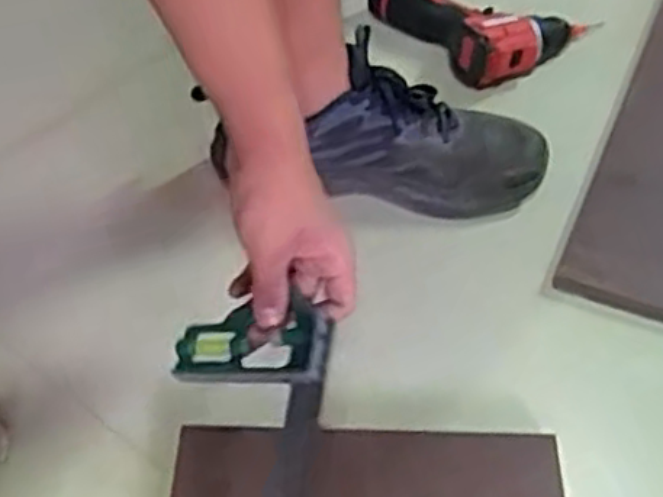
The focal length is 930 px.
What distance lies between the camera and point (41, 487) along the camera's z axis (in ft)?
2.090

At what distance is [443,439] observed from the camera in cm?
63.5

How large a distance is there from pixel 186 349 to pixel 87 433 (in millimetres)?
102

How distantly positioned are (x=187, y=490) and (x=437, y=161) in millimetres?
355

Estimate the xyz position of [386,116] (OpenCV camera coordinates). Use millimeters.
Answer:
(46, -107, 768)

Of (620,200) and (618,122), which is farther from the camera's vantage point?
(618,122)

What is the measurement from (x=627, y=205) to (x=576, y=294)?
124mm

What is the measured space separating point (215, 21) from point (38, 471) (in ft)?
1.100

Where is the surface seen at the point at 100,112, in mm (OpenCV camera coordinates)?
(-227, -133, 928)

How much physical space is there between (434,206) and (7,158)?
41.1 centimetres

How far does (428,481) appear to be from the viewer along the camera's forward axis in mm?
622

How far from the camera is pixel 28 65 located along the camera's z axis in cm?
91.8

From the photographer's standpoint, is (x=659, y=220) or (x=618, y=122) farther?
(x=618, y=122)

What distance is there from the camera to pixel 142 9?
94.1 cm

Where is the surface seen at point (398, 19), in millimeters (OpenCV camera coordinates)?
(73, -248, 1023)

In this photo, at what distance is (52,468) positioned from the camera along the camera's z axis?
2.118ft

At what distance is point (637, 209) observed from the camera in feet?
2.677

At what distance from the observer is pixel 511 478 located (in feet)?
2.015

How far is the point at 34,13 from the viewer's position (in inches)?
36.42

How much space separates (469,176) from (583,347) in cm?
17.9
